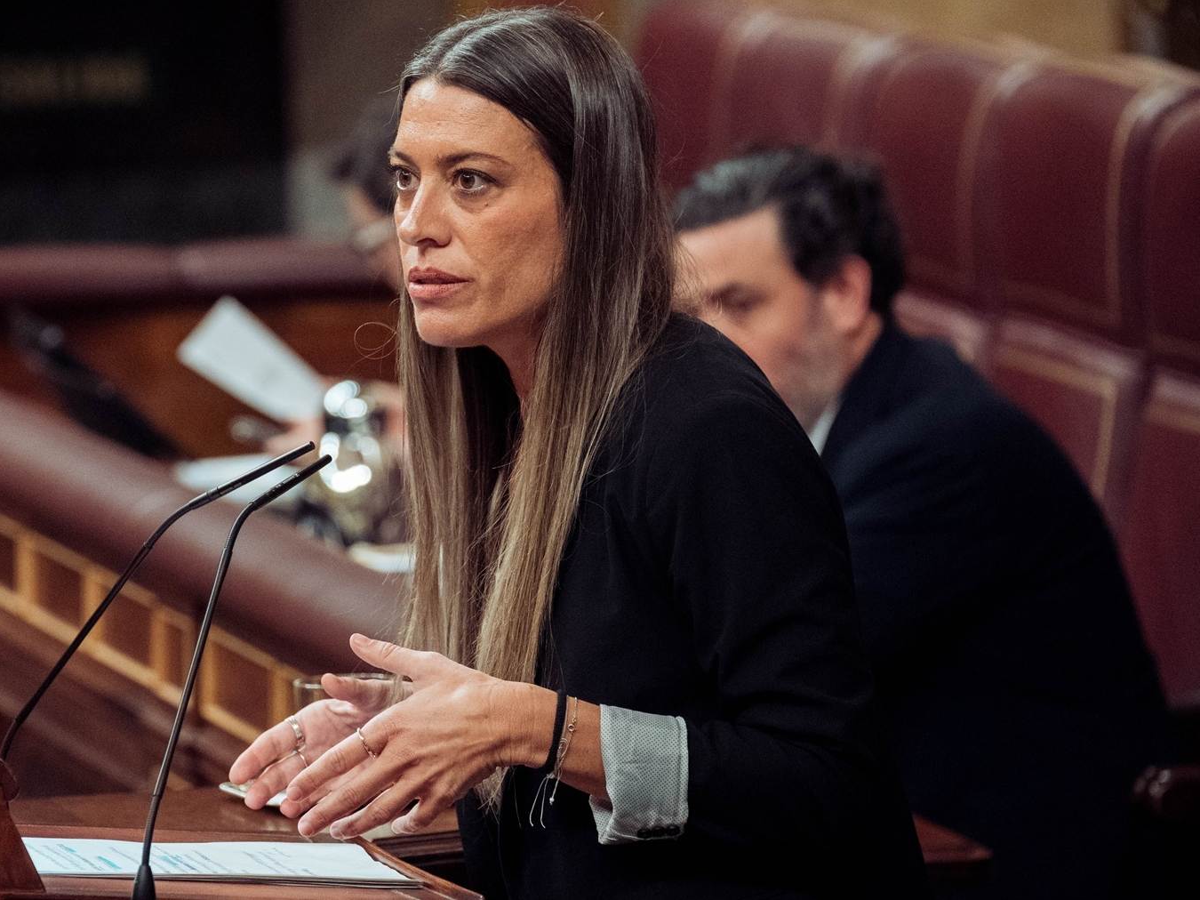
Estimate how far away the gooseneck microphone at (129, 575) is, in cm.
680.9
